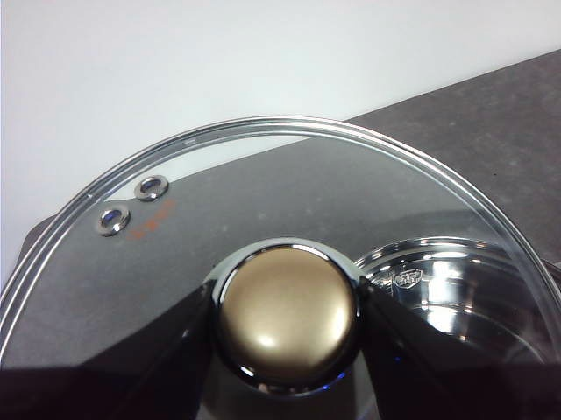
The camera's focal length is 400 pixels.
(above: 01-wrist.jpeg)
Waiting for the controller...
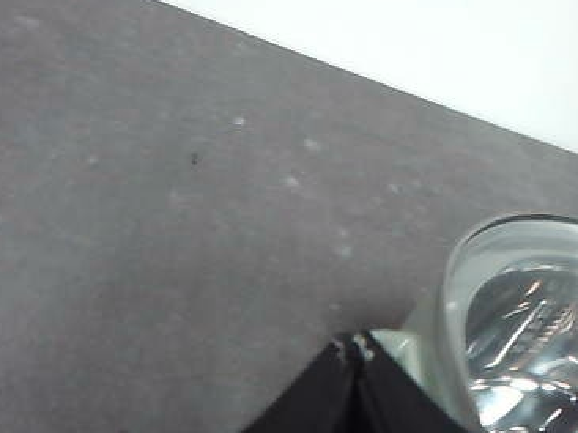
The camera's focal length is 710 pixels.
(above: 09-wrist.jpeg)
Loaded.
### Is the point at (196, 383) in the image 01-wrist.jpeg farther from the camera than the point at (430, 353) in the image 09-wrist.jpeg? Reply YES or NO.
NO

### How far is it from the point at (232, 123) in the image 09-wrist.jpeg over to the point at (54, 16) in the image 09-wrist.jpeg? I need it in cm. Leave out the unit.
18.4

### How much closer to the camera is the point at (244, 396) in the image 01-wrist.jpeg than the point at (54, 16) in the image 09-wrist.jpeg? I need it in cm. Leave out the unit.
52.0

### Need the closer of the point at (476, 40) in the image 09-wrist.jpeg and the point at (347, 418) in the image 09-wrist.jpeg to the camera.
point at (347, 418) in the image 09-wrist.jpeg

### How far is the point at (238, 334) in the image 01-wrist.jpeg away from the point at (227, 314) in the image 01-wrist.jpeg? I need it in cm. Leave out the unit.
0.7

